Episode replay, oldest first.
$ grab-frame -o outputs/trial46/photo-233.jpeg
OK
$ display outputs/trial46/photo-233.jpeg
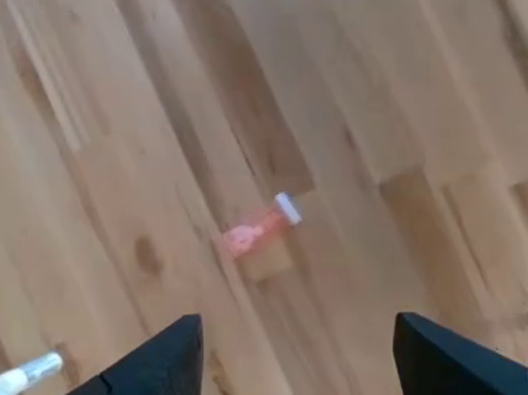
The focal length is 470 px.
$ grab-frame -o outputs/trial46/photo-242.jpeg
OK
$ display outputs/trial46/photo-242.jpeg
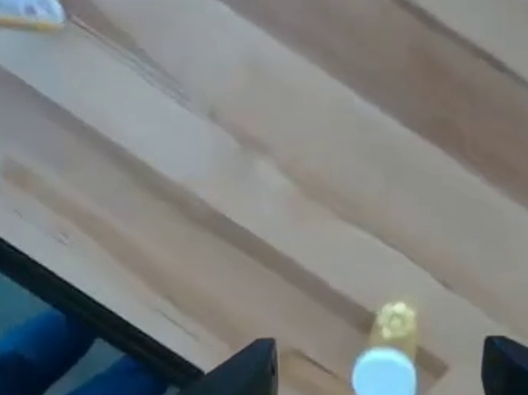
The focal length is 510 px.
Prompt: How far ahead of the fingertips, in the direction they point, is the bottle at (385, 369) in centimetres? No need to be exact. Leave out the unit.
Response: 9

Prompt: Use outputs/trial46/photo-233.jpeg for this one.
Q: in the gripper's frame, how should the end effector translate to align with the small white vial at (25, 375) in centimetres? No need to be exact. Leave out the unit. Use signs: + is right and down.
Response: (-19, 16)

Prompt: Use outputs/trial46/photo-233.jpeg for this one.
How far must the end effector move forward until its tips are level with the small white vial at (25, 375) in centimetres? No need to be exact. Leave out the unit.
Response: 20

